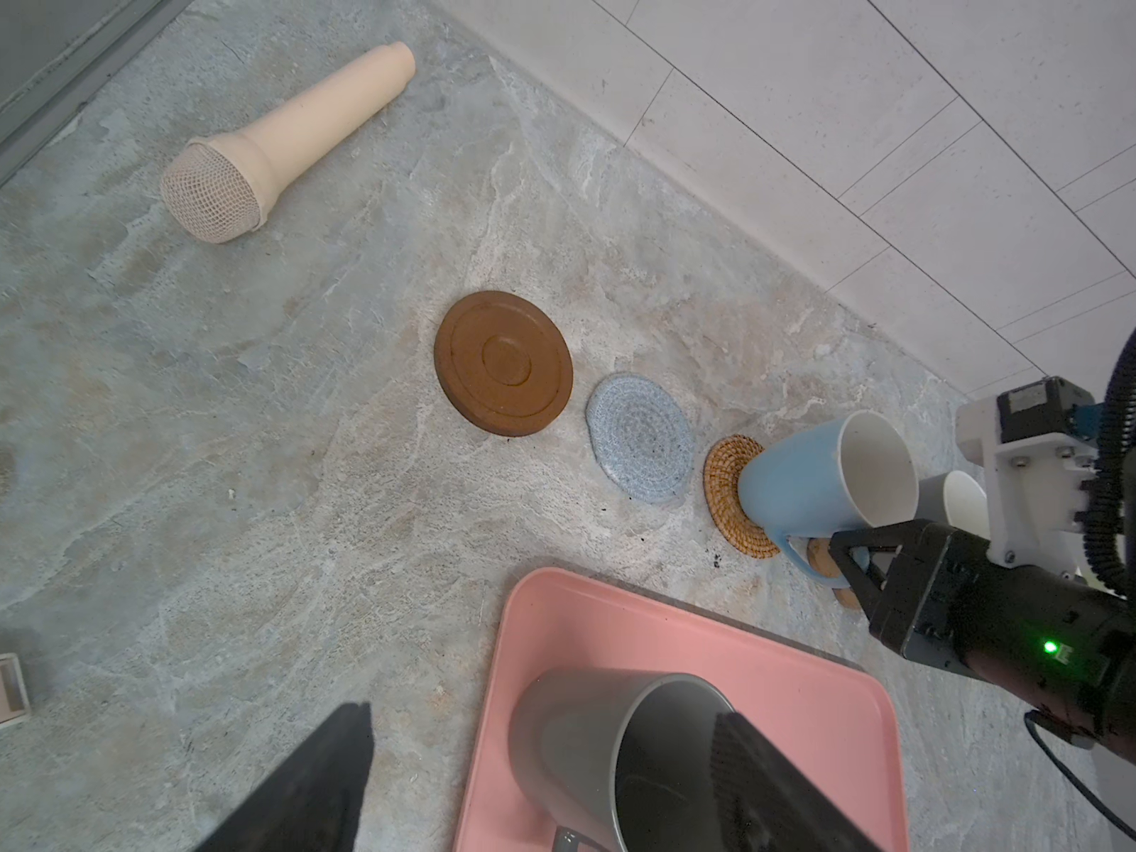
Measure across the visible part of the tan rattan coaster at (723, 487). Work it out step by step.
Physical span ≈ 10.0 cm
Opposite edges: (728, 436), (747, 554)
Span in pixels = √((747 - 728)² + (554 - 436)²) = 120 px
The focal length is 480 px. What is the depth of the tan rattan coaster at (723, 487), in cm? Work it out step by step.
Depth = focal length · physical span / span in pixels = 480 · 10.0 / 120 = 40.0 cm
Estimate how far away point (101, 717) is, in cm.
21.2
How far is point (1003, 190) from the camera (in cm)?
50.5
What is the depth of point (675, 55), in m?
0.469
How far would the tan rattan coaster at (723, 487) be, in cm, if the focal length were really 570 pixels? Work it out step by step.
Depth = focal length · physical span / span in pixels = 570 · 10.0 / 120 = 47.5 cm
